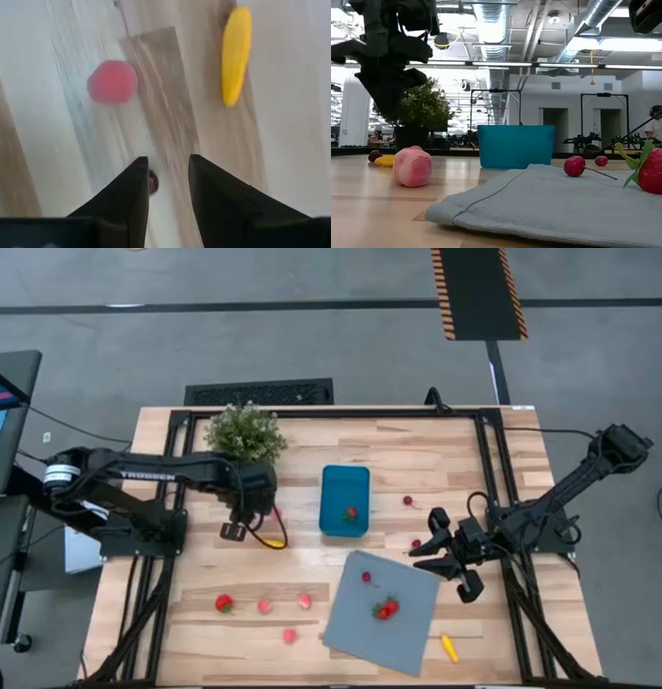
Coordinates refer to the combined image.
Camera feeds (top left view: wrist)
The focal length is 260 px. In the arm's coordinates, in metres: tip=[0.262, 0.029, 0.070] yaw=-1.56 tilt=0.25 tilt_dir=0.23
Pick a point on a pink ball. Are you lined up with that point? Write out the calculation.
Pink ball: pixel (111, 82)
Spot straight below the gripper: (163, 134)
Offset right in the picture ≈ -0.034 m
Offset up in the picture ≈ 0.038 m
Picture right, in the arm's axes = (cos(yaw), sin(yaw)) = (cos(-1.56), sin(-1.56)) = (0.011, -1.000)
Picture up, in the arm's axes = (-sin(yaw), cos(yaw)) = (1.000, 0.011)
Move = offset right * picture right + offset up * picture up = -0.034 * (0.011, -1.000) + 0.038 * (1.000, 0.011) = (0.038, 0.034) m
Goal = tip + move = (0.262, 0.029) + (0.038, 0.034) = (0.300, 0.063) m
Distance to move = sqrt(0.038^2 + 0.034^2) = 0.051 m
Lined up (within 0.02 m)? 0.051 >= 0.02, so no
